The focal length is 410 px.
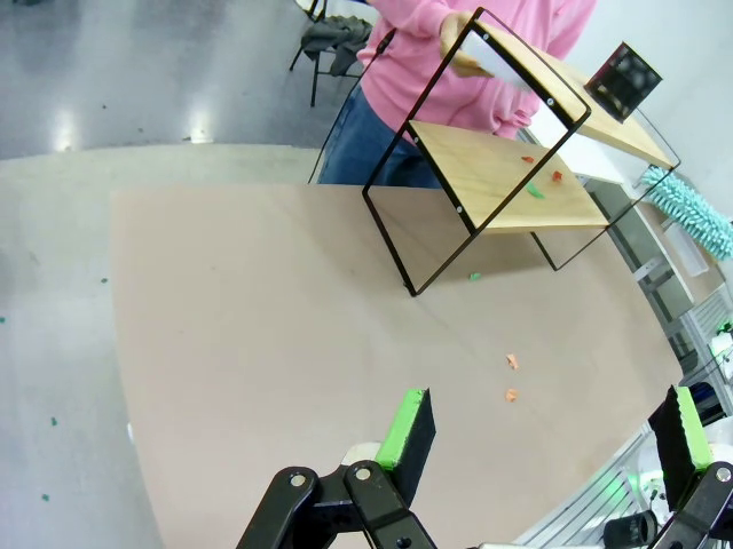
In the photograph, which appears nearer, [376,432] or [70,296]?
[376,432]

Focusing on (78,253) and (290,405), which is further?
(78,253)

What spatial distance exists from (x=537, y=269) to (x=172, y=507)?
0.85 metres

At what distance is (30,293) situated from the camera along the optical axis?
40.04 inches

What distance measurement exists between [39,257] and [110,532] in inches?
36.42

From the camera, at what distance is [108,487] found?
90.4 cm

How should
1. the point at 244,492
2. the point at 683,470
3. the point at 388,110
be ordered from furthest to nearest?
the point at 388,110 > the point at 244,492 > the point at 683,470

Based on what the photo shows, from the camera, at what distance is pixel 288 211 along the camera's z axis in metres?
0.67

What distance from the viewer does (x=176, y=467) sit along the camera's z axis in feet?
1.17

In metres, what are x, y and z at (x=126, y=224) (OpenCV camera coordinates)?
(-0.327, -0.094, 0.472)

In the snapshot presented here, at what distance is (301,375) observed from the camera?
1.717 ft

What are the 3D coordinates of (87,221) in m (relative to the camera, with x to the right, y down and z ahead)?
(-1.062, -0.276, 1.258)

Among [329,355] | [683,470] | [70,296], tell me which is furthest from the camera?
[70,296]

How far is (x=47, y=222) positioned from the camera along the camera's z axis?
115.7 centimetres

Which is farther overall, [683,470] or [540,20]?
[540,20]

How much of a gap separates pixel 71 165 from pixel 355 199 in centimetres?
137.0

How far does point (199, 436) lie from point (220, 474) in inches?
1.80

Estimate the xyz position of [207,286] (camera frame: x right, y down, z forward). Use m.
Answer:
(-0.220, -0.012, 0.514)

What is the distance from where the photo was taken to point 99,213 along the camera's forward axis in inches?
51.27

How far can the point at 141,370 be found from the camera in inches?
15.37

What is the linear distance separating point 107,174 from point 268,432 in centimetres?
149.9

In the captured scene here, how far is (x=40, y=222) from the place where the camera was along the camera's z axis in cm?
113.7

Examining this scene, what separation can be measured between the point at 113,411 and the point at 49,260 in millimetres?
583
